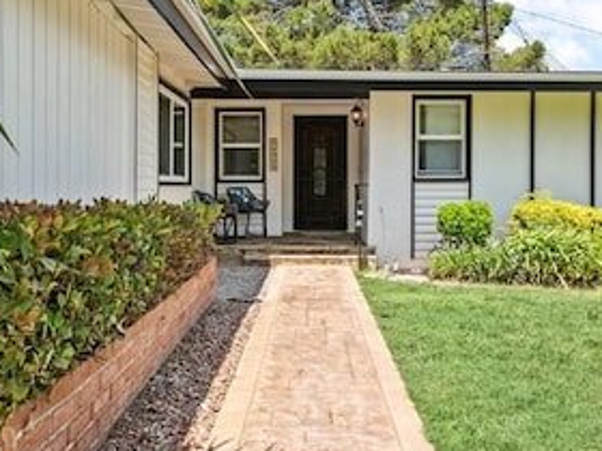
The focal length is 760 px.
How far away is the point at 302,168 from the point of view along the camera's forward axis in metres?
13.9

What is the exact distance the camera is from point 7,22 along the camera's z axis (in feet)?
16.1

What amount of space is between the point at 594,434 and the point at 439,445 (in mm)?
845

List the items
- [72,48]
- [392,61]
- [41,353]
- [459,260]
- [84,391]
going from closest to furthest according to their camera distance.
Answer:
[41,353] → [84,391] → [72,48] → [459,260] → [392,61]

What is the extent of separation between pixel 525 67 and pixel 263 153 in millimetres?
11776

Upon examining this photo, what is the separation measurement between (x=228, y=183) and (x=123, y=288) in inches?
381

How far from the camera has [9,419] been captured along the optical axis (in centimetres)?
246

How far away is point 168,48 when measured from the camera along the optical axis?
9.05 metres

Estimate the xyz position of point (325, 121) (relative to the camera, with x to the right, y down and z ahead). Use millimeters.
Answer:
(456, -1926, 13900)

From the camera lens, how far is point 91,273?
311 centimetres

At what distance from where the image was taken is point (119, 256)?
3.88m

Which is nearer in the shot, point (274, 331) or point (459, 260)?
point (274, 331)

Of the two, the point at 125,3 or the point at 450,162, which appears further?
the point at 450,162

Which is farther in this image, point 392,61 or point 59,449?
point 392,61

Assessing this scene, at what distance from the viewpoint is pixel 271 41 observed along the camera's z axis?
20.1 m

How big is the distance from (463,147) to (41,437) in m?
9.85

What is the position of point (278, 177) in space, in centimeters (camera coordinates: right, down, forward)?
(-40, -88, 1358)

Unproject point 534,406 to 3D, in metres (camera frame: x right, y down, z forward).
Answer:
(1.35, 1.04, 4.47)

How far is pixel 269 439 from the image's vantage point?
3916 millimetres

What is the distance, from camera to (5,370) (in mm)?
2434

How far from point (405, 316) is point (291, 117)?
712 cm

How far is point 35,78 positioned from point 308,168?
8748 millimetres

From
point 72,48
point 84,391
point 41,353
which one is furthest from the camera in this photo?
point 72,48
